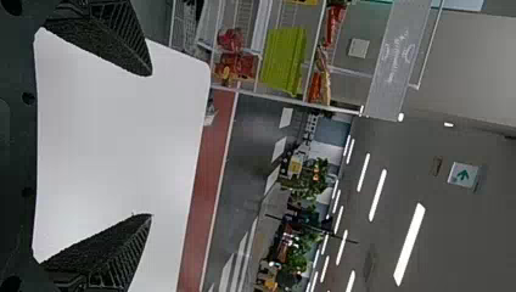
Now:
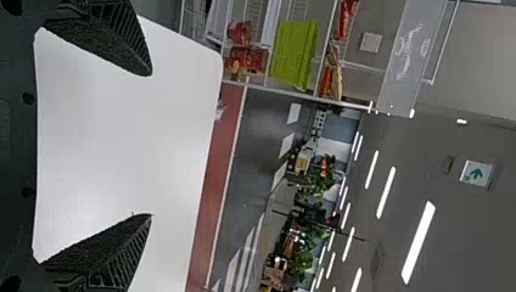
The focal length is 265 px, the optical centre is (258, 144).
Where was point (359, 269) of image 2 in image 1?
[353, 272]
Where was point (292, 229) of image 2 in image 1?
[286, 233]
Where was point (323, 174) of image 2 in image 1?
[315, 178]
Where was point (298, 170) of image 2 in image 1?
[291, 174]
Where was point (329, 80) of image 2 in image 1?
[317, 86]
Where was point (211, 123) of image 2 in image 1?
[199, 130]
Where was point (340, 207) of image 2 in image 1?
[333, 210]
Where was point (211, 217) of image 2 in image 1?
[203, 222]
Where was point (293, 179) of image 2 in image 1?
[286, 183]
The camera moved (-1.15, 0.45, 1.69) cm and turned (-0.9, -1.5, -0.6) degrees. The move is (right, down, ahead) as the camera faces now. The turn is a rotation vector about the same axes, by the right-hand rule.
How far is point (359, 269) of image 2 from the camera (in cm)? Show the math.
In image 1: (353, 272)
Lens distortion: small
With the camera's turn undone = (353, 272) rotated by (0.9, 1.5, 0.6) degrees = (359, 269)
Disparity in x = 359 - 359 = 0 px, too small to triangulate
Depth ≈ 659.4 cm
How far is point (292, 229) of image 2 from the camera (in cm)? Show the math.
In image 1: (286, 233)
Lens distortion: small
With the camera's turn undone = (286, 233) rotated by (0.9, 1.5, 0.6) degrees = (292, 229)
Disparity in x = 292 - 292 = 0 px, too small to triangulate
Depth ≈ 1073.5 cm
